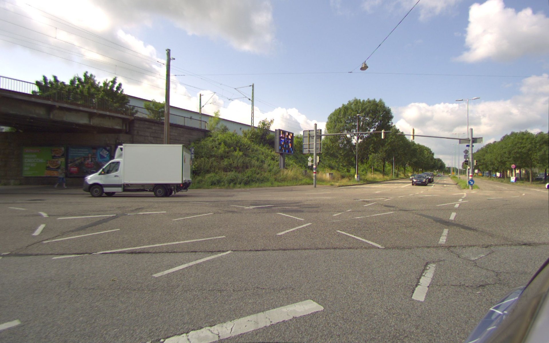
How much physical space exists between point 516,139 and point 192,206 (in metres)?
55.4

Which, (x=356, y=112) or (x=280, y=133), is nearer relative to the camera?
(x=280, y=133)

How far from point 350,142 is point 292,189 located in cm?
2124

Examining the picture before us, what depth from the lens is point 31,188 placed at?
22.3 meters

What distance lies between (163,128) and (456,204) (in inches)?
1044

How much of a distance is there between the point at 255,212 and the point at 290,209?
1283mm

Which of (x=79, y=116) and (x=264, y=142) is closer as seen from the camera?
(x=79, y=116)

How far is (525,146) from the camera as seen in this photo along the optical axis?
44.6m

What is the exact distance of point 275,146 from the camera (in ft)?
112

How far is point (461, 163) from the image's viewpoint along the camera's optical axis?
62.5 meters

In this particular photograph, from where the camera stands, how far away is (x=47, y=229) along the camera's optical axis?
6.79 meters

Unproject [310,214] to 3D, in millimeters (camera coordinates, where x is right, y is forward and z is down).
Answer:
(1241, 8796, 1378)

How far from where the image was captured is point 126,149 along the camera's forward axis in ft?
55.2

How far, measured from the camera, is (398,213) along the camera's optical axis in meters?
8.86

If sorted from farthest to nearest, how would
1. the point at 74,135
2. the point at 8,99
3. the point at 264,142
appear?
the point at 264,142, the point at 74,135, the point at 8,99

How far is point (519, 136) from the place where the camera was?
45693 millimetres

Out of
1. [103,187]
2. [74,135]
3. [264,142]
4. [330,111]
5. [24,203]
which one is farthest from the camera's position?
[330,111]

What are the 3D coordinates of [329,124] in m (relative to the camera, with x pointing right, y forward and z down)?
(9.23, 44.90, -6.66)

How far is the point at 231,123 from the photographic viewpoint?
7902 cm

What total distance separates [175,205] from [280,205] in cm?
425

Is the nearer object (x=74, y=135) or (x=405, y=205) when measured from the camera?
(x=405, y=205)

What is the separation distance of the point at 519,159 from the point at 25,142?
66.9m

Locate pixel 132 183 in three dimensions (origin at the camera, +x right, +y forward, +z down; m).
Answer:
(-8.48, 17.38, 0.92)
